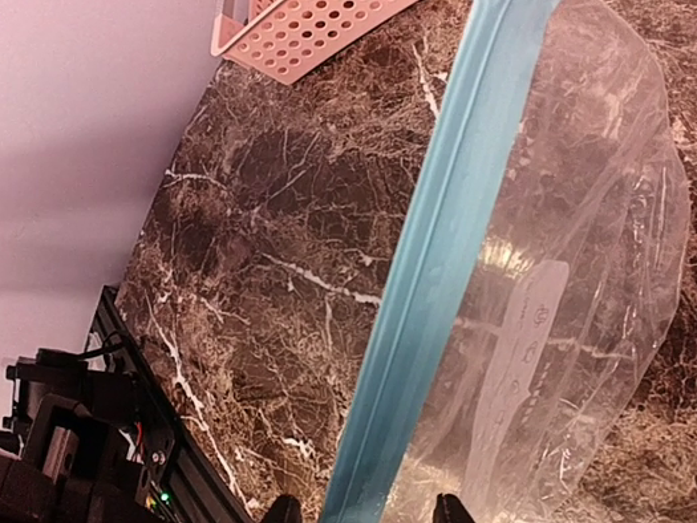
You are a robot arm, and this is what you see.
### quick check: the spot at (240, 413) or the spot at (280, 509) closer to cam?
spot at (280, 509)

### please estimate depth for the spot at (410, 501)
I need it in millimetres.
234

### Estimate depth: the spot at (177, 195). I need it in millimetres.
500

